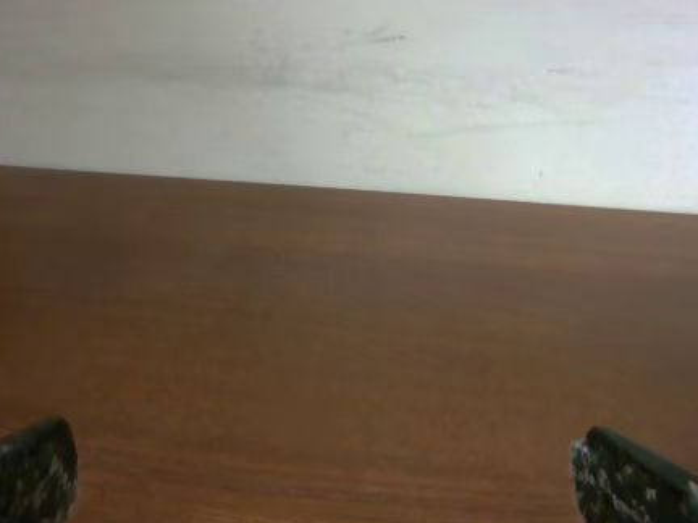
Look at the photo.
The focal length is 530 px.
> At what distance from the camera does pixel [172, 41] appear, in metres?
about 0.57 m
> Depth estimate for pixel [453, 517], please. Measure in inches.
about 11 in
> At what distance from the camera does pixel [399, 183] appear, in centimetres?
about 62 cm
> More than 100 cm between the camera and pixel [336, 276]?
nope
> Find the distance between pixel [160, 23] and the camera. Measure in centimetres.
about 57 cm
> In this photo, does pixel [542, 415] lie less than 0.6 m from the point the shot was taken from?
yep
